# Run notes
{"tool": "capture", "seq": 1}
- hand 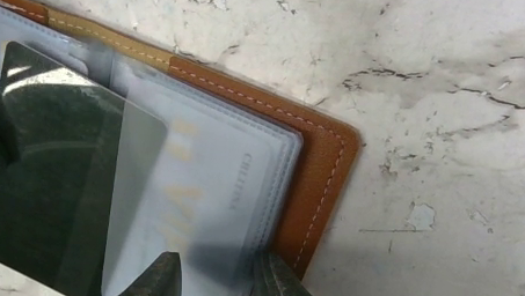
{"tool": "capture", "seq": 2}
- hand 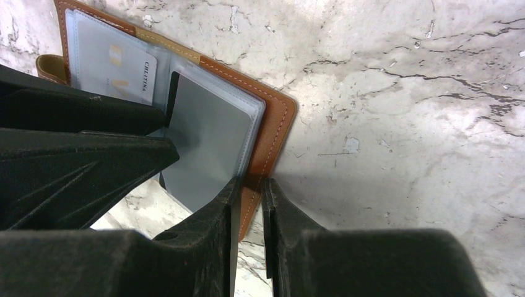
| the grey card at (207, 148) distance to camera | 0.152m |
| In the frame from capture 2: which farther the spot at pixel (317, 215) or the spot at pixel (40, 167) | The spot at pixel (317, 215) |
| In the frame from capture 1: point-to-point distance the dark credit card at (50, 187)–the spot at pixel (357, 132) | 0.101m |
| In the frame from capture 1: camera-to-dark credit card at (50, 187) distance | 0.163m |
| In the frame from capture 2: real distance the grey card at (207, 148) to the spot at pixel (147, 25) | 0.079m |
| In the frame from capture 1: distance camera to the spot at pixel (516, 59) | 0.112m |
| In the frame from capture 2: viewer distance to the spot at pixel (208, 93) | 0.140m |
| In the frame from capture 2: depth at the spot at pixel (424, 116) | 0.103m |
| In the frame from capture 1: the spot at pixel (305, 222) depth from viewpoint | 0.142m |
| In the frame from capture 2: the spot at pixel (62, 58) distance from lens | 0.186m |
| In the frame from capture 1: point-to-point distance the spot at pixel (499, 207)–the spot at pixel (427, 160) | 0.020m |
